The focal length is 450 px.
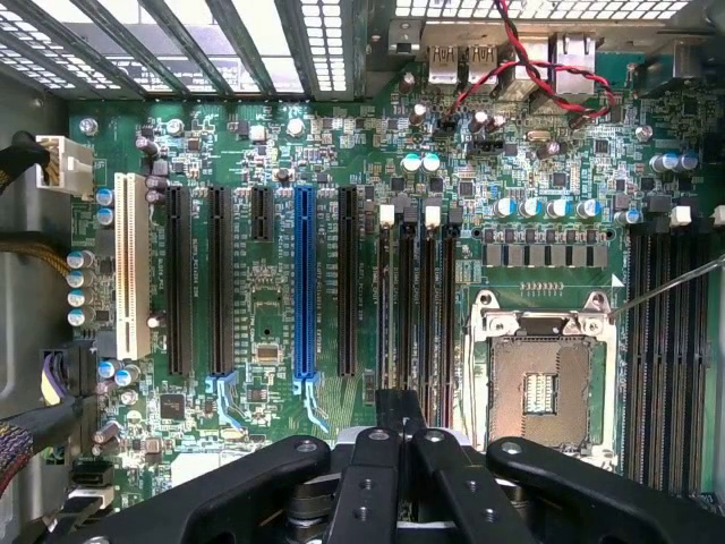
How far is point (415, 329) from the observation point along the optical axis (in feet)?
0.717

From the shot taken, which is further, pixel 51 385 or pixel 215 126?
pixel 215 126

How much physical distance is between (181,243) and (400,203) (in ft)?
0.351

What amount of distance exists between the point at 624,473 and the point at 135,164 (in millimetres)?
288

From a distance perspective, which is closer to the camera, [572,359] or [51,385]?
[51,385]

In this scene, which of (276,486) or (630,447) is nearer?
(276,486)

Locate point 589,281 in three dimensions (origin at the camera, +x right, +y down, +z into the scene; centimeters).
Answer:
(11.3, 0.2, 22.0)

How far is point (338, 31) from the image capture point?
14.9 centimetres

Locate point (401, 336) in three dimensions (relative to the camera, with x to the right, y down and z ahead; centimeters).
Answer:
(1.9, 2.9, 21.9)

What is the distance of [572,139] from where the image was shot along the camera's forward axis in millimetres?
218

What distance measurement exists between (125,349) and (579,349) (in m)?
0.218

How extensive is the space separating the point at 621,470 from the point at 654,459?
0.017 metres

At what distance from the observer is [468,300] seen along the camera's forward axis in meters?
0.220

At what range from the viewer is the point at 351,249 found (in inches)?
8.40

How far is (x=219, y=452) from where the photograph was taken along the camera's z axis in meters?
0.221

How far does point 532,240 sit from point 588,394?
0.082 meters

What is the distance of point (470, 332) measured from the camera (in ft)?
0.719

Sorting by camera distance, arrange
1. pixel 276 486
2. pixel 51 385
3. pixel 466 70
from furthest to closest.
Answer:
pixel 466 70 → pixel 51 385 → pixel 276 486

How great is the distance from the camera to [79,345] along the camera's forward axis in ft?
0.677

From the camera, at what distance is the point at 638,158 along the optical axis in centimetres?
21.9

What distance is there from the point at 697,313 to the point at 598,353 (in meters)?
0.053

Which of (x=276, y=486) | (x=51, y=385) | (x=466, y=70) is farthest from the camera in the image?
(x=466, y=70)

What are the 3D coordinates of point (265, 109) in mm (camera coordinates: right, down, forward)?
(-47, -82, 216)
